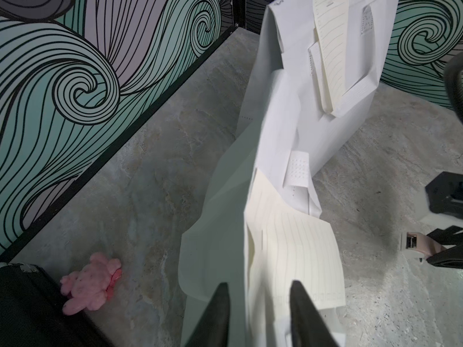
**Question:** how much distance between gripper fingers and the pink soft toy
**Answer:** approx. 11.6 in

